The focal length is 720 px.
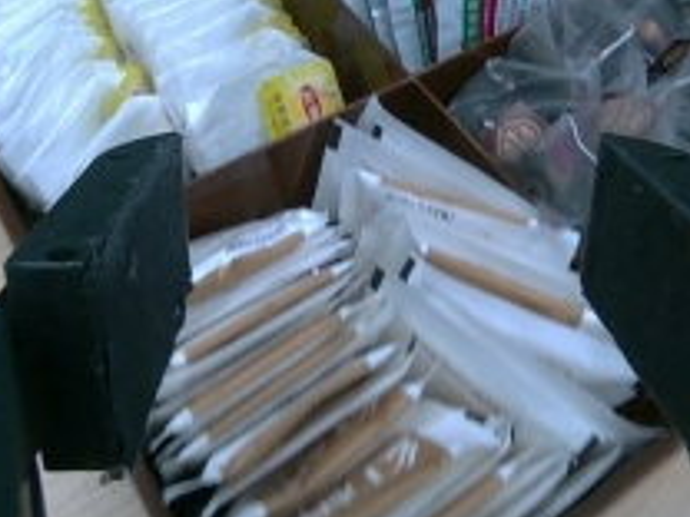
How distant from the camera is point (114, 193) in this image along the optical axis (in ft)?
0.29

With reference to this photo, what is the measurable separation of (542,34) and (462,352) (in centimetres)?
11.3

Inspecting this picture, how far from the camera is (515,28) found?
0.782 ft

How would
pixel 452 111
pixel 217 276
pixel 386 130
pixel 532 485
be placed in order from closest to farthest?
pixel 532 485, pixel 217 276, pixel 386 130, pixel 452 111

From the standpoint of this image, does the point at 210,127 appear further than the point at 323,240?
Yes

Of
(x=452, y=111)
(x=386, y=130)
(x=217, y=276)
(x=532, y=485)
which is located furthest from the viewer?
(x=452, y=111)

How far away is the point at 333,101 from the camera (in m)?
0.25

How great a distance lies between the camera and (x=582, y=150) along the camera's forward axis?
0.20m

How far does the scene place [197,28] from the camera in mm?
245

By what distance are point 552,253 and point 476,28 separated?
93 mm

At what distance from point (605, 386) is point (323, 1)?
0.518 ft

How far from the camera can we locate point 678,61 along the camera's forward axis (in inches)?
9.19

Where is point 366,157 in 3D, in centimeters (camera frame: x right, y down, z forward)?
(0.6, -3.0, 21.3)

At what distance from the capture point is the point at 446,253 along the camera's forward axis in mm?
195

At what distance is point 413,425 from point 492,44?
0.13 meters

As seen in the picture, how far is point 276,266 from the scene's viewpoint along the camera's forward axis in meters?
0.19

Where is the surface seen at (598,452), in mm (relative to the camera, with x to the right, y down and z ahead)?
(59, 45, 172)

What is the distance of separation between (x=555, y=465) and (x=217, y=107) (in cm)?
14.7

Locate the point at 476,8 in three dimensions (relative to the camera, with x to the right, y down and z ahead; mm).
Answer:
(44, -85, 239)

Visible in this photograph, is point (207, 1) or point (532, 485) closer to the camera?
point (532, 485)

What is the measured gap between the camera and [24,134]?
21.8 centimetres

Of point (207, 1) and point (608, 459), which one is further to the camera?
point (207, 1)
